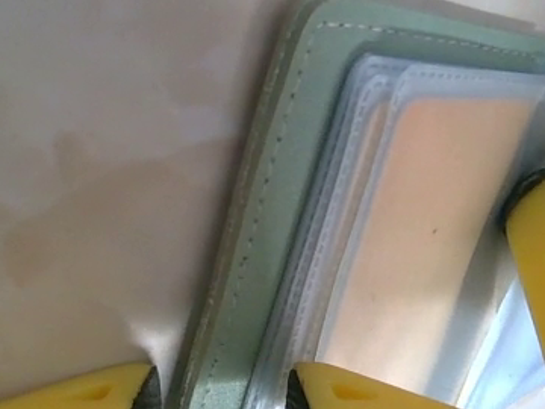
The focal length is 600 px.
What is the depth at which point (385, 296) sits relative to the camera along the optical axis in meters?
0.118

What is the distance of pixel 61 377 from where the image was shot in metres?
0.081

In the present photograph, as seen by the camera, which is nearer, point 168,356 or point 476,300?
point 168,356

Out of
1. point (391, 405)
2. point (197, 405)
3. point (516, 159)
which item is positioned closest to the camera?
point (391, 405)

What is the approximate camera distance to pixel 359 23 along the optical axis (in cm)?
7.9

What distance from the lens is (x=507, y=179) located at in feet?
0.414

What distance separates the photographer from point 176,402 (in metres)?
0.100

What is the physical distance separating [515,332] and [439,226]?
7.3 cm

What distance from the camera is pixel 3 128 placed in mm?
58

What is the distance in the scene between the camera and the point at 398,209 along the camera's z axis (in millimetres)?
106

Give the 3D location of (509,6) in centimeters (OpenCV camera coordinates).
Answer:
(3.9, -3.3, 10.0)

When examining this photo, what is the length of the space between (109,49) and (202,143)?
0.061 ft

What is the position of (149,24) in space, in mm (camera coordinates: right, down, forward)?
(-13, -19, 62)

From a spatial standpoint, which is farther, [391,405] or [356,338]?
[356,338]

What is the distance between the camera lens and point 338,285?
10.5cm

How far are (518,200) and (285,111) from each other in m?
0.069

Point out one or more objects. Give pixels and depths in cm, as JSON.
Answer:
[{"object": "orange-yellow credit card", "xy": [424, 227], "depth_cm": 11.5}, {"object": "green cover", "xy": [250, 258], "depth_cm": 9.1}]
